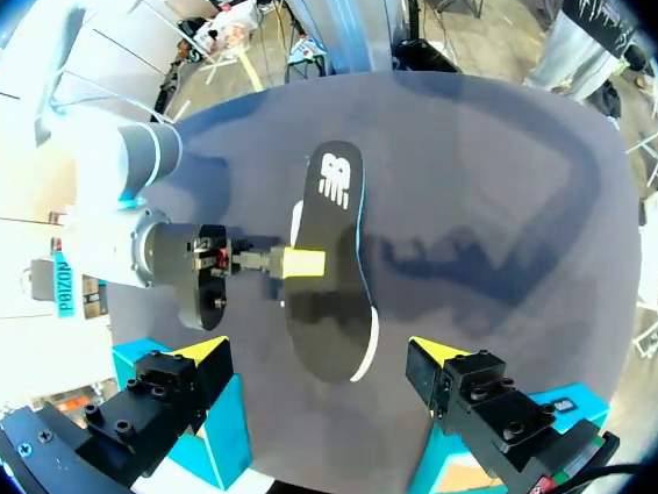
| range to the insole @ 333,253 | 0.234 m. |
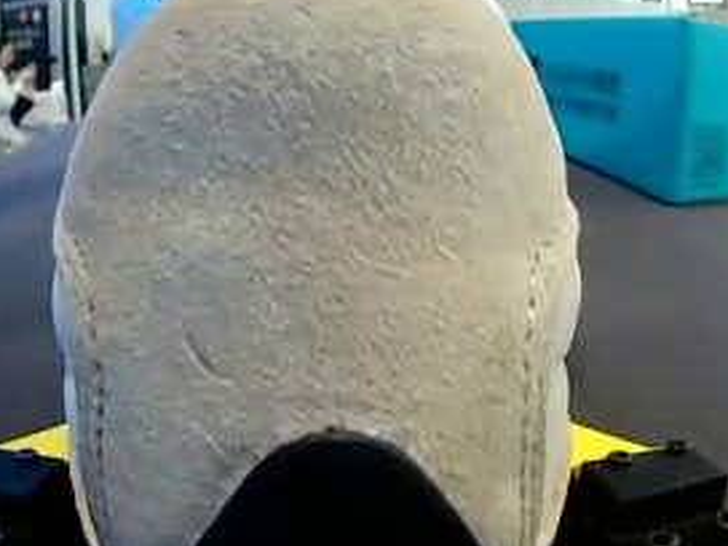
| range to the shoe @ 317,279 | 0.059 m. |
